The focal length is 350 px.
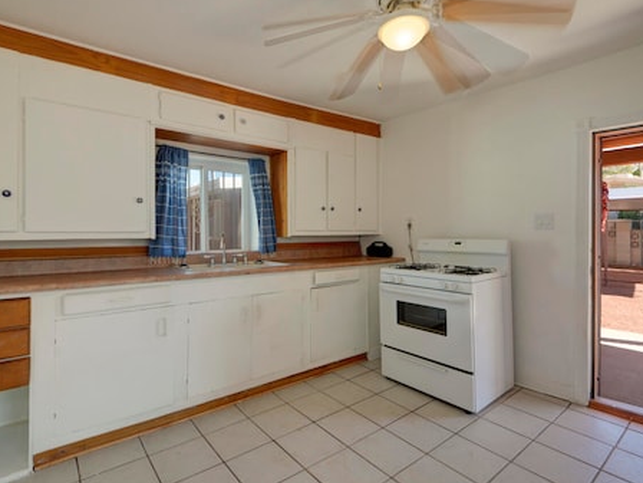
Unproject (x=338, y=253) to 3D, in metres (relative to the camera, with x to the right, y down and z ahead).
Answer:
(0.17, 0.13, 3.94)

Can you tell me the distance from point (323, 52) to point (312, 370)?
8.17 feet

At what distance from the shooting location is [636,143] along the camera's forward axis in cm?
351

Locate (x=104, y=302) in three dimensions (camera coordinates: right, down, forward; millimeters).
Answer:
(-1279, 354, 2000)

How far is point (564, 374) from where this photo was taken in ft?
8.82

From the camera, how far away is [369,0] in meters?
1.76

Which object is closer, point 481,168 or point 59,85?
point 59,85

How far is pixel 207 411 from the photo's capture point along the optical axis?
2.45 m

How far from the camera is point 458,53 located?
182cm

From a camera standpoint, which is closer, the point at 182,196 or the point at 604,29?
the point at 604,29

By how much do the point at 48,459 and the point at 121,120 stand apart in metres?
2.04

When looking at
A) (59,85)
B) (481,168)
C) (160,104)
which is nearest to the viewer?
(59,85)

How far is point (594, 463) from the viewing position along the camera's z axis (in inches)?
77.9

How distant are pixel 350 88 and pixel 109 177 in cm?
168

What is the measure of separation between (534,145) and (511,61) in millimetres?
868

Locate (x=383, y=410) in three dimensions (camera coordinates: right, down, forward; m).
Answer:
(0.43, 1.18, 2.51)

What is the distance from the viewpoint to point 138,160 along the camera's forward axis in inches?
92.7

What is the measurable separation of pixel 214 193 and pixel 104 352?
161 centimetres

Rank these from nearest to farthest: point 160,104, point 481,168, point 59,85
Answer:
point 59,85 → point 160,104 → point 481,168

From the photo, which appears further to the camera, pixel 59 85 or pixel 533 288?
pixel 533 288

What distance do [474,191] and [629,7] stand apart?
59.7 inches

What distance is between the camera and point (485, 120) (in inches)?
120

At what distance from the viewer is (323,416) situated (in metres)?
2.43
